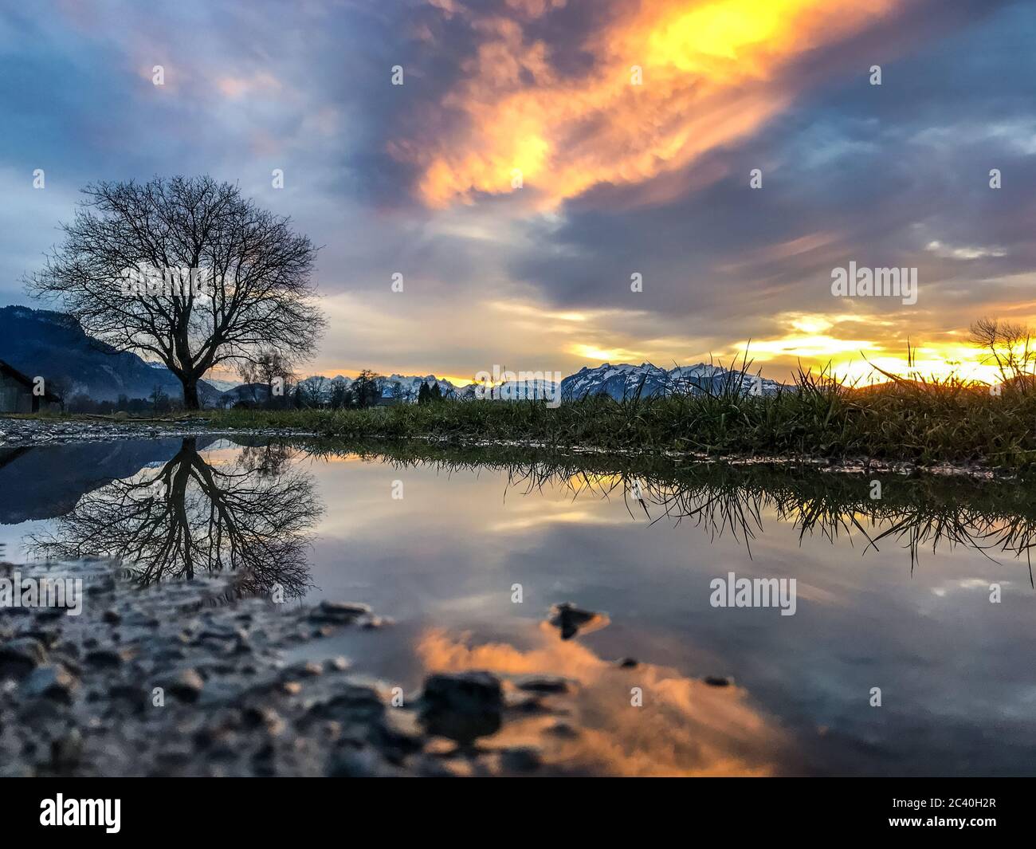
> i need the depth for the small stone at (465, 691)
[mm] Leave out the unit.
257
